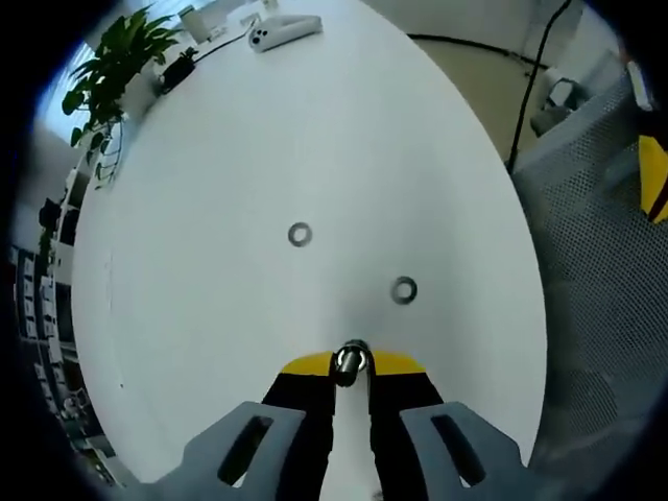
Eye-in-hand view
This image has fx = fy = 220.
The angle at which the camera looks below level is 74 degrees.
